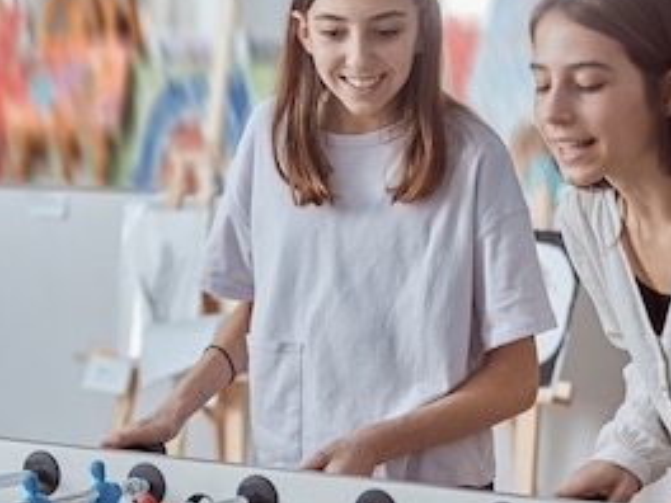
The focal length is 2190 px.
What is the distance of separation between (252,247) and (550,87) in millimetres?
506

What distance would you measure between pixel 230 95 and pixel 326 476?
2762mm

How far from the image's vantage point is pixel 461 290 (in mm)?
2630

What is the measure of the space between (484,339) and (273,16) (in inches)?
101

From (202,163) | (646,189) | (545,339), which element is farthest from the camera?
(202,163)

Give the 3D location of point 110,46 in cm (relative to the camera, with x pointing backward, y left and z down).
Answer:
(-533, 55, -50)

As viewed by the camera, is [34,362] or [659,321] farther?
[34,362]

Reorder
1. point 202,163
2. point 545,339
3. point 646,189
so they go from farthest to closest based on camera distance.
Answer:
point 202,163 → point 545,339 → point 646,189

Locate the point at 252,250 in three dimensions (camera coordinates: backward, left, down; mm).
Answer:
(-2790, 105, -2)

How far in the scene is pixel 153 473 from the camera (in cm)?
241

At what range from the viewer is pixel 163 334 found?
15.2 feet

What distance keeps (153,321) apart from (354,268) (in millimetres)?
2081

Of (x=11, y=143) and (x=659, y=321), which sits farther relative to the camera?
(x=11, y=143)

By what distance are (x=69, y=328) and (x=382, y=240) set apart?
2.82 meters

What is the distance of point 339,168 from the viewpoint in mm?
2683

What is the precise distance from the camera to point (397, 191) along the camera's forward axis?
2626 millimetres

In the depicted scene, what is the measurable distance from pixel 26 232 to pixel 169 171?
508 millimetres

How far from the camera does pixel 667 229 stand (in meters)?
2.49

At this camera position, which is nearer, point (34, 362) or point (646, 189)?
point (646, 189)

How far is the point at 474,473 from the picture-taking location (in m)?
2.69

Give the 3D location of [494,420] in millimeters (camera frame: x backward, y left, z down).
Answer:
(-2604, -187, 200)

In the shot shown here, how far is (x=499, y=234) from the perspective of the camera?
263cm

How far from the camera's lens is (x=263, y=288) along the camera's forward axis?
2740mm
